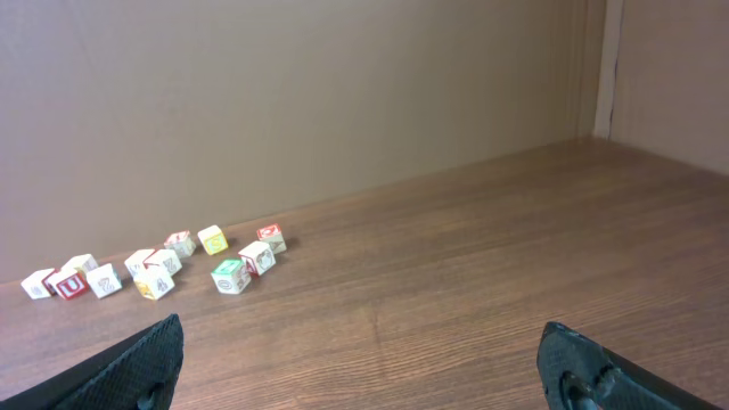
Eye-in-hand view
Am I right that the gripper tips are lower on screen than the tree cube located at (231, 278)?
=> Yes.
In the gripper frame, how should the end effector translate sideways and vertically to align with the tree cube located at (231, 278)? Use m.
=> It's 0.152m left and 0.186m down.
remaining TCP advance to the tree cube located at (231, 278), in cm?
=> I'd say 28.2cm.
